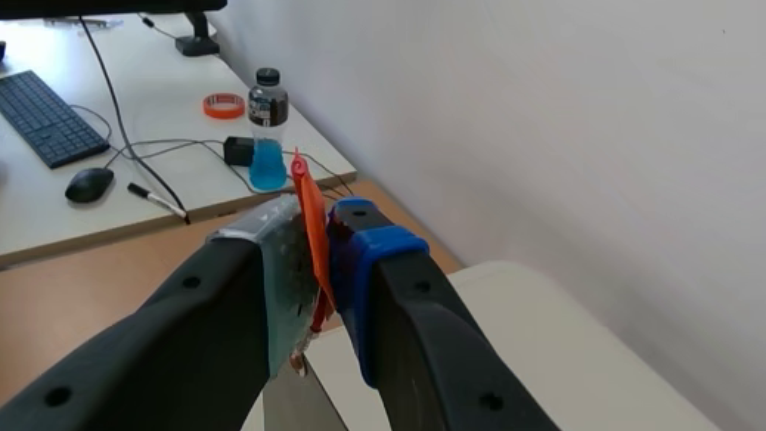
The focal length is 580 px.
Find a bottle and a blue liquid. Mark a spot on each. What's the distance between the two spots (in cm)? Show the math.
Bottle: pixel (269, 104), depth ≈ 97.9 cm
Blue liquid: pixel (269, 170), depth ≈ 107.7 cm
Difference in the image plane ≈ 10.8 cm
Depth difference = 107.7 − 97.9 = 9.8 cm
Distance = √(difference in the image plane² + depth difference²) = √(10.8² + 9.8²) = 14.6 cm
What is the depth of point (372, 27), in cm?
103.2
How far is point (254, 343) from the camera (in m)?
0.10
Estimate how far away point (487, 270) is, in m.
0.64
